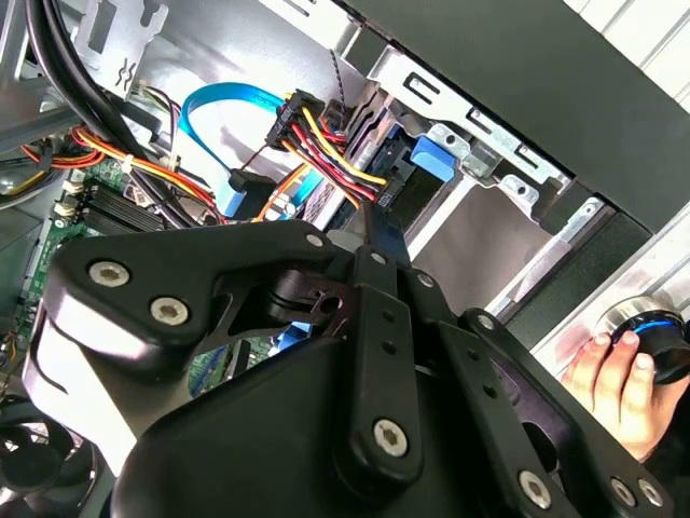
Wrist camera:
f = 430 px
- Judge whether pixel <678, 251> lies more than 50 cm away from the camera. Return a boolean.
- false
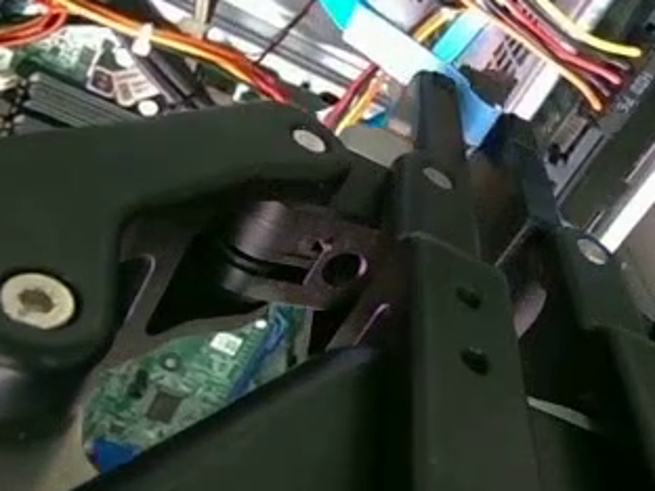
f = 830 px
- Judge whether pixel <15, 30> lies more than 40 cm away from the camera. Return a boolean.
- false
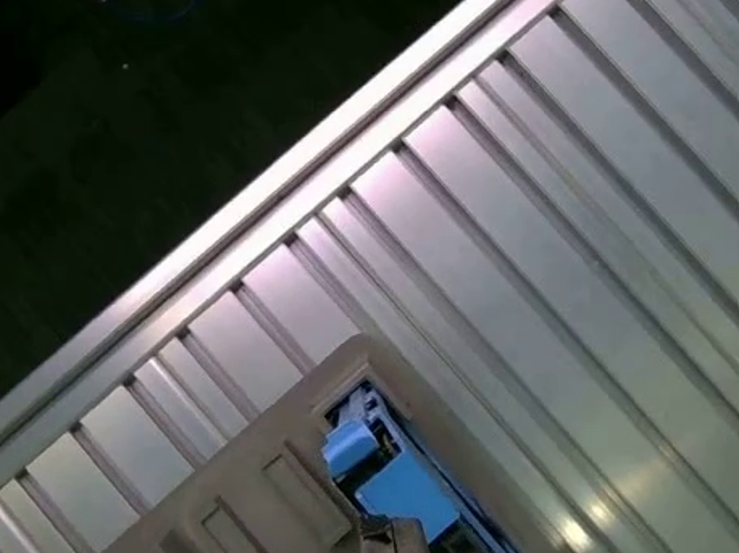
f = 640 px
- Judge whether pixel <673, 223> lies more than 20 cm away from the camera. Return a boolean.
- true
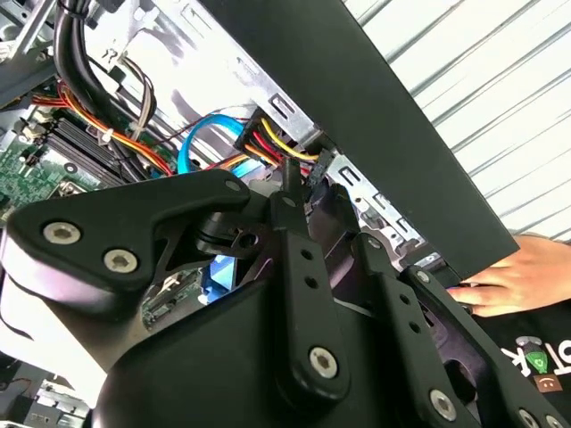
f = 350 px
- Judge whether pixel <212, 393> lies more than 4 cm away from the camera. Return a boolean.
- true
